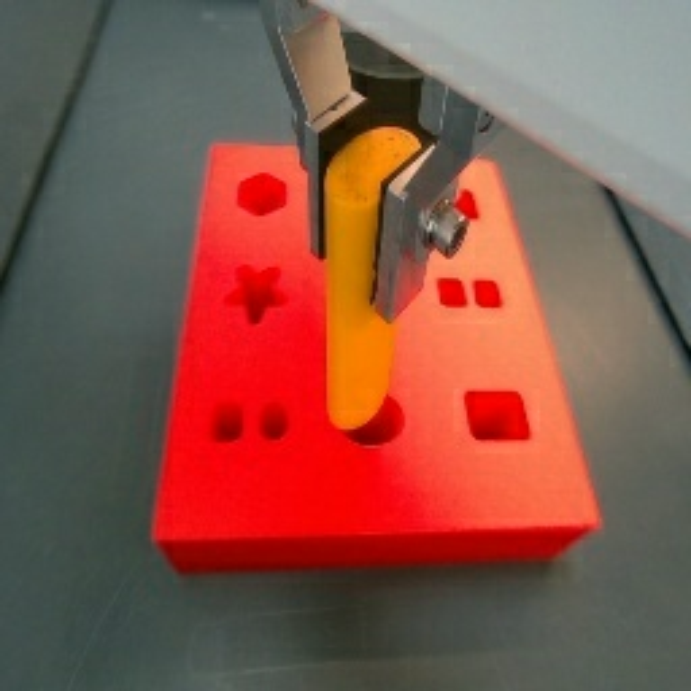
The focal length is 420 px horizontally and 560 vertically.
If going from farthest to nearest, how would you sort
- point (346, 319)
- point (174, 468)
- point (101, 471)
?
point (101, 471) → point (174, 468) → point (346, 319)

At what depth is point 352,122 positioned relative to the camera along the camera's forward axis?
13.2 centimetres

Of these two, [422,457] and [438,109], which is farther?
[422,457]

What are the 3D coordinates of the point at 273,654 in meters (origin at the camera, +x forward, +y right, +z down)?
(0.226, -0.034, 0.123)

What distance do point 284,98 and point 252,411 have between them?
31.4 cm

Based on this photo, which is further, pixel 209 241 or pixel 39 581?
pixel 209 241

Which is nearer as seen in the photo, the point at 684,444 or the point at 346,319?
the point at 346,319

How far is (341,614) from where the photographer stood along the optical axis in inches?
9.34

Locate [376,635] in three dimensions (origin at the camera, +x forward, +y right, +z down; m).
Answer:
(0.234, 0.022, 0.120)

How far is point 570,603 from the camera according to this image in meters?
0.250

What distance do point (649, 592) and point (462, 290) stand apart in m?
0.180

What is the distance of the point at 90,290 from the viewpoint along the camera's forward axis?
32.0 centimetres

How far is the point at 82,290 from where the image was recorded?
319 millimetres

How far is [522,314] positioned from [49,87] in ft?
1.505

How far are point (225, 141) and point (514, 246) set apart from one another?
0.276m

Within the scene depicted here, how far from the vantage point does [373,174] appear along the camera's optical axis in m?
0.126

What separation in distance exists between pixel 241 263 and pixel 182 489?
11.7 centimetres

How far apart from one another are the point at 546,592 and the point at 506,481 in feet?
0.230

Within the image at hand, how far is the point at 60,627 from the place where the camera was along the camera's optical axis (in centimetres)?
22.3

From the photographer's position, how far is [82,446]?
26.6 cm

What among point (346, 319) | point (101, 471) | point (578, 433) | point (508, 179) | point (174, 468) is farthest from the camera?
point (508, 179)

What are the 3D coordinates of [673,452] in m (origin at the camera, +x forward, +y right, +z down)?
(0.301, 0.241, 0.056)

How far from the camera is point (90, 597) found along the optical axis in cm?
23.0
